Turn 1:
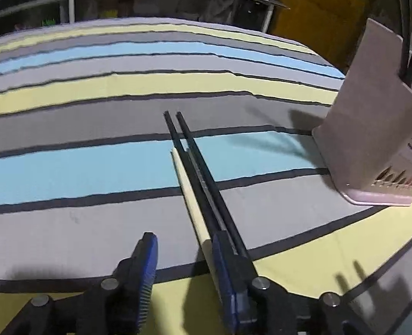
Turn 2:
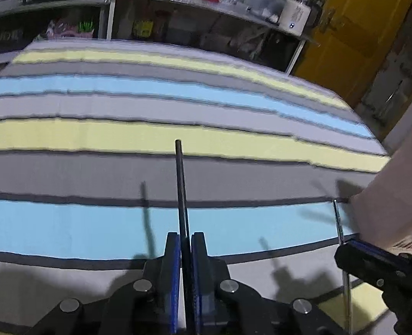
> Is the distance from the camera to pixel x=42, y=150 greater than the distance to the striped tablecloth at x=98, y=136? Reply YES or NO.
NO
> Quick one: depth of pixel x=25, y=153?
Approximately 6.8 in
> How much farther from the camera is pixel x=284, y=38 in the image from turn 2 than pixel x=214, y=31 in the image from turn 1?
36.8 in
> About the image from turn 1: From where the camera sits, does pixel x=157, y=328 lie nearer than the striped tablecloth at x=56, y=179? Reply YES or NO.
YES
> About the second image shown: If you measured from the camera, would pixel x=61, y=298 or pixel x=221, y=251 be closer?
Pixel x=61, y=298
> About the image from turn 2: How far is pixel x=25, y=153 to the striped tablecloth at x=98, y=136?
Approximately 3.0 in
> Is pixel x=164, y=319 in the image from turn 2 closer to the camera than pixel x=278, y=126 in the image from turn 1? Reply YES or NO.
YES
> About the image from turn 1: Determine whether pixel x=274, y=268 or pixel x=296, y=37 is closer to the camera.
Pixel x=274, y=268
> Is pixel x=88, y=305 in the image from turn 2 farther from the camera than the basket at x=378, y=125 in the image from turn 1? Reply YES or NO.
NO
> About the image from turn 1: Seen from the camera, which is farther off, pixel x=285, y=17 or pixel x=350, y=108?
Pixel x=285, y=17
